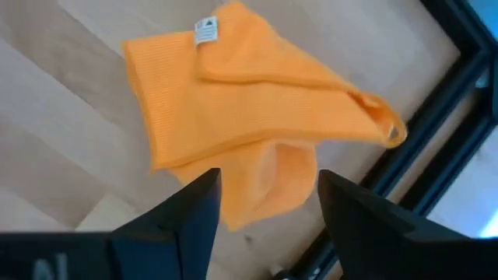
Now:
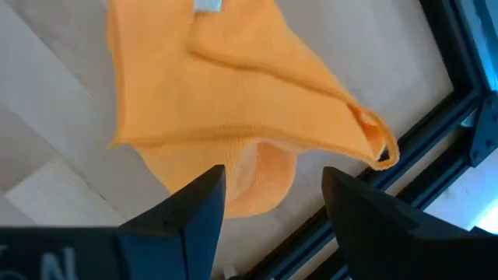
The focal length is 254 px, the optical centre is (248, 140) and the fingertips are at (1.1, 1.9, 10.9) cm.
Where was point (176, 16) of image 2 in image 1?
[182, 52]
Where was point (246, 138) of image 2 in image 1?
[261, 143]
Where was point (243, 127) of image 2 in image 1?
[257, 133]
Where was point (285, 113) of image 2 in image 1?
[291, 113]
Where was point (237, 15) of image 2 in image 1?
[232, 38]
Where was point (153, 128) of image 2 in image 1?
[182, 150]
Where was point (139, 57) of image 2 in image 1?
[158, 93]
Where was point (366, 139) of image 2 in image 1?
[373, 121]
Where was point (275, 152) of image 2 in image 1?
[293, 151]
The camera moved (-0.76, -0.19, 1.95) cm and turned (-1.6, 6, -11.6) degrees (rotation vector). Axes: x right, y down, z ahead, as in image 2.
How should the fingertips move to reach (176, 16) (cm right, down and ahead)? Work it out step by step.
Match in image 1: (182, 52)
Lens distortion: small
With the camera's turn undone = (182, 52) rotated by (1.6, -6, 11.6) degrees = (173, 26)
Parallax in y = 26 - 16 = 10 px
Pixels from centre = 26 - 140 = -114 px
Depth = (focal length * move down - pixels from centre * move ahead) / parallax = (254 * (-0.19) - (-114) * 1.95) / 10 = (-48.26 - (-222.3)) / 10 = 174.04 / 10 = 17.4 cm
Right of the camera = (x - centre x) * depth / focal length = (176 - 248) * 17.4 / 254 = -4.9 cm
Down from the camera = (y - centre y) * depth / focal length = (16 - 140) * 17.4 / 254 = -8.5 cm
From the fingertips = (right, down, depth) - fingertips = (-4.9, -8.5, 17.4) - (1.1, 1.9, 10.9) = (-6.0, -10.4, 6.5) cm
Would closing now pinch that exact spot? no
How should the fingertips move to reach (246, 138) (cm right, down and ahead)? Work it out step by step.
Match in image 1: (261, 143)
Lens distortion: small, but there's too little parallax to triangulate reliably
Depth by eye ~ 14.2 cm
Right of the camera = (x - centre x) * depth / focal length = (246 - 248) * 14.2 / 254 = -0.1 cm
Down from the camera = (y - centre y) * depth / focal length = (138 - 140) * 14.2 / 254 = -0.1 cm
From the fingertips = (right, down, depth) - fingertips = (-0.1, -0.1, 14.2) - (1.1, 1.9, 10.9) = (-1.2, -2.0, 3.3) cm
Would closing now pinch that exact spot? no
